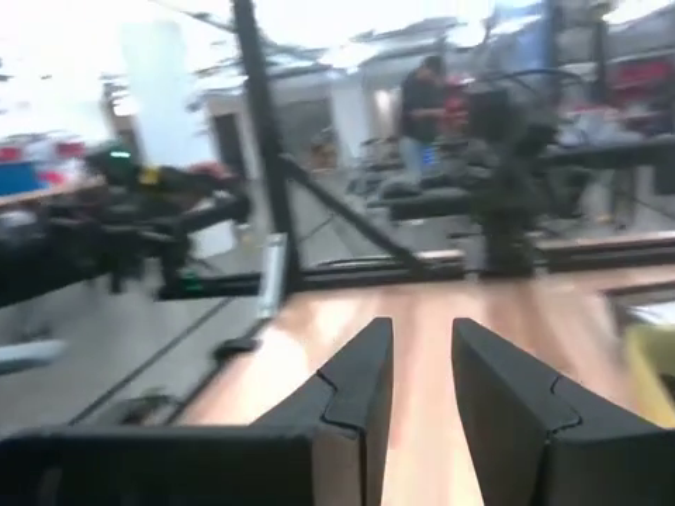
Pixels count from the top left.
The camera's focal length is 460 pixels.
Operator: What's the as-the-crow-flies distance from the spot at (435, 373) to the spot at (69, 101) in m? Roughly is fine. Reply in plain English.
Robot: The actual distance between the spot at (435, 373) and the spot at (69, 101) is close to 4.7 m.
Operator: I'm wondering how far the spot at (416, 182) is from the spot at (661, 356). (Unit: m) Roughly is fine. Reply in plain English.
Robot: The segment joining the spot at (661, 356) and the spot at (416, 182) has a length of 1.0 m.
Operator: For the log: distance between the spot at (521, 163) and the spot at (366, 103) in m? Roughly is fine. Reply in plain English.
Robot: Measured in 3D, the distance from the spot at (521, 163) to the spot at (366, 103) is 3.8 m.
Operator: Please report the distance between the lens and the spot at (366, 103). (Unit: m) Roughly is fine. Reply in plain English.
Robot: The spot at (366, 103) has a depth from the camera of 4.1 m.
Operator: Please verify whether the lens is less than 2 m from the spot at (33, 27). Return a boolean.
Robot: false
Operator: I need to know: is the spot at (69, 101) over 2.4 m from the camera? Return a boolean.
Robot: true
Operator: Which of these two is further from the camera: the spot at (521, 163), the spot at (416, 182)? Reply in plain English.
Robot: Of the pair the spot at (521, 163) and the spot at (416, 182), the one farther out is the spot at (416, 182).
